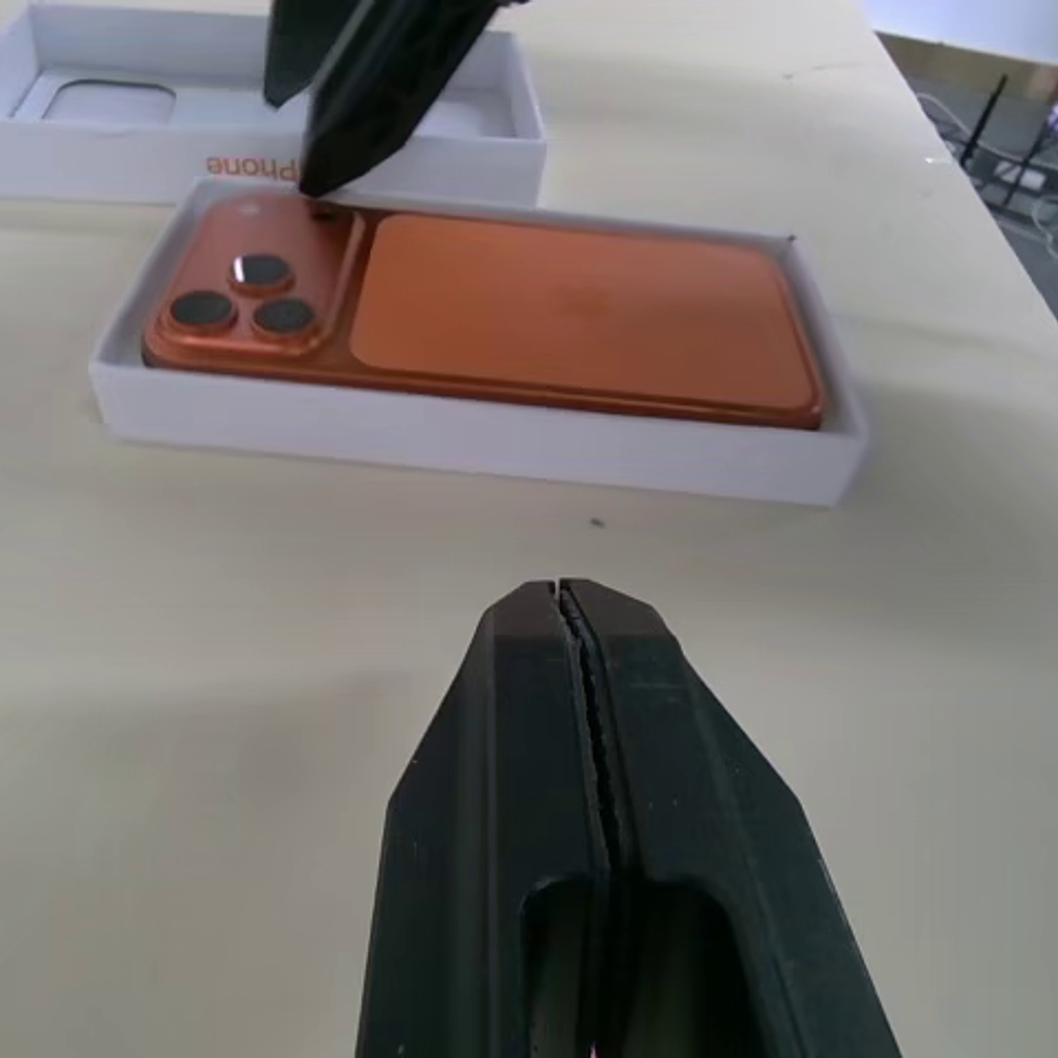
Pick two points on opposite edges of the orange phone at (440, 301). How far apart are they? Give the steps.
Real span ≈ 14.6 cm
Edge pixels: (174, 275), (808, 339)
Apparent span = √((808 - 174)² + (339 - 275)²) = 637 px
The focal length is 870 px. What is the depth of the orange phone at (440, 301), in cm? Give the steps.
Depth = focal length × real span / apparent span = 870 × 14.6 / 637 = 19.9 cm
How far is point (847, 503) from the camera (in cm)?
19.8
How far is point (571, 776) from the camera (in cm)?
6.4
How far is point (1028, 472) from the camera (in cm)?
21.3
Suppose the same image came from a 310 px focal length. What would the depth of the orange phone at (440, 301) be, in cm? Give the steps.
Depth = focal length × real span / apparent span = 310 × 14.6 / 637 = 7.1 cm
